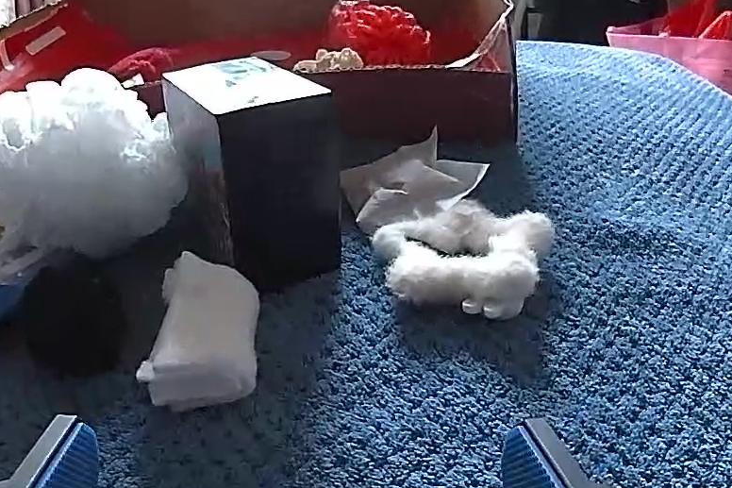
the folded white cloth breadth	1.1 inches.
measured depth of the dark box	7.1 inches.
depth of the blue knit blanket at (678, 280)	7.0 inches.
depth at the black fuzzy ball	6.5 inches.
